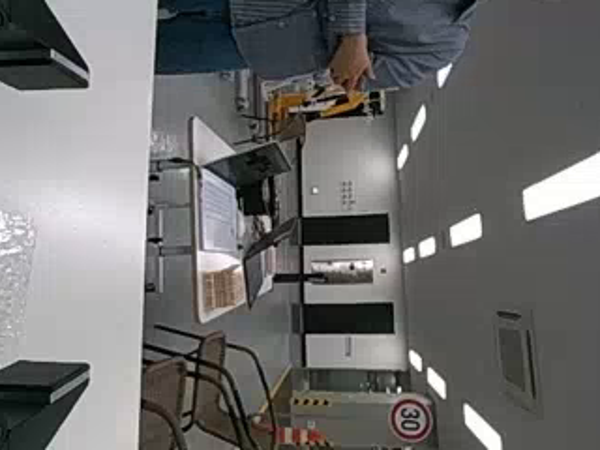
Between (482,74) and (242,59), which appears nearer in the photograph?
(242,59)

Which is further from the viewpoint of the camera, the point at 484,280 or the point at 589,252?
the point at 484,280

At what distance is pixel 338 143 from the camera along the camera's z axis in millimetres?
9107

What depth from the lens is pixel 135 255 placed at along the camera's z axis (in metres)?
0.569

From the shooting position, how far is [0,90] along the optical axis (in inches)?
13.41

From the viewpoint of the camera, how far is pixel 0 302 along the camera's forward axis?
0.307 m

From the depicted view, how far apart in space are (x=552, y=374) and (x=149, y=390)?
10.522ft

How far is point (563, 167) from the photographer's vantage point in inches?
119.91

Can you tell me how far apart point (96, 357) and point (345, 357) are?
9.603 metres

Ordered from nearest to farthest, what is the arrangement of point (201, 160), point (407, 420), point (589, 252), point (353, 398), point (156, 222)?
point (201, 160) → point (156, 222) → point (589, 252) → point (407, 420) → point (353, 398)

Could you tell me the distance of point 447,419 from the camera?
6222mm

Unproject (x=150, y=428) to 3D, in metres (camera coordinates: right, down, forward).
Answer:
(-0.560, 0.764, 1.497)

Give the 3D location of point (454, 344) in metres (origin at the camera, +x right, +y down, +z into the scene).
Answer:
(2.161, 1.671, 5.811)

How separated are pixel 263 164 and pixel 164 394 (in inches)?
36.88

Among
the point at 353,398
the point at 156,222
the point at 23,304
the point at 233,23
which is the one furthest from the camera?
the point at 353,398

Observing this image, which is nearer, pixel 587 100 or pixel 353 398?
pixel 587 100

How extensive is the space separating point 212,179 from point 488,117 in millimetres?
4054

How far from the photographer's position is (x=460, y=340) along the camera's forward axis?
5.552m

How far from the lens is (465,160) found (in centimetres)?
520.6

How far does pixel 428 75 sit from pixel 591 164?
2.033 metres

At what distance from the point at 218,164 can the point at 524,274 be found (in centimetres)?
344.4

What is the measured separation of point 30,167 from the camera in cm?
37.2

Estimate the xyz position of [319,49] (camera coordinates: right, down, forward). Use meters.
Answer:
(0.051, -0.462, 1.070)
